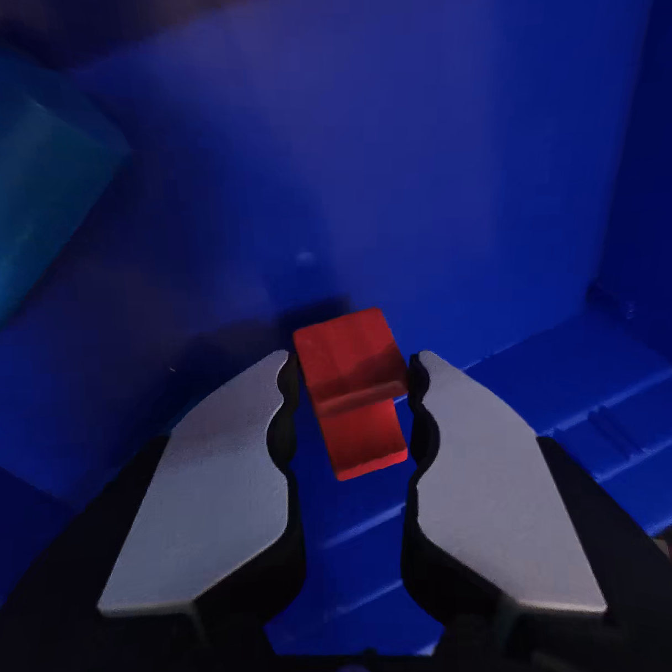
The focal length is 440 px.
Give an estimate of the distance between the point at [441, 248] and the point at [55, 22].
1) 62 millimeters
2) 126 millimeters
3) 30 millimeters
2
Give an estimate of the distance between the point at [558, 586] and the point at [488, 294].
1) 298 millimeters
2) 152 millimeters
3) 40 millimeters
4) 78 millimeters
2
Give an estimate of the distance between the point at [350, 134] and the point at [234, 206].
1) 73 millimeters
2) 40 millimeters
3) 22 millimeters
2
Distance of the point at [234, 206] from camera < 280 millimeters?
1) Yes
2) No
1
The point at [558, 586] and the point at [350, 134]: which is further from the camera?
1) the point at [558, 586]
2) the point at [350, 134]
2
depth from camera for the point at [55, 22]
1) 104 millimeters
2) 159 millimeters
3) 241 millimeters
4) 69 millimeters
1
